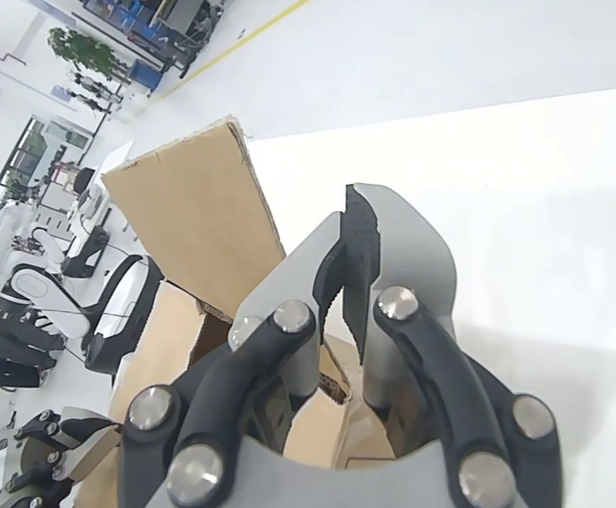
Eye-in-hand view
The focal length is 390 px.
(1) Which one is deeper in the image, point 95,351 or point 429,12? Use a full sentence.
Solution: Between point 429,12 and point 95,351, the one lying at greater depth is point 95,351.
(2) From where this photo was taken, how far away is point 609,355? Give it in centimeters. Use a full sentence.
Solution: In this image, the depth of point 609,355 is roughly 22 cm.
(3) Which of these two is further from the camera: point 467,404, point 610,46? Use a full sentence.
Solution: When point 467,404 and point 610,46 are compared by camera distance, the farther is point 610,46.
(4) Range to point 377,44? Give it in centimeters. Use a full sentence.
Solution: As far as I can tell, point 377,44 is 177 cm from the camera.
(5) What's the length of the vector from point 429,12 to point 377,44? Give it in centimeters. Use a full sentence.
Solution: The actual distance between point 429,12 and point 377,44 is close to 31 cm.
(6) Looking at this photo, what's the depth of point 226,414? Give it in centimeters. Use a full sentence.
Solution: Seen from the camera, point 226,414 lies at a depth of 7 cm.
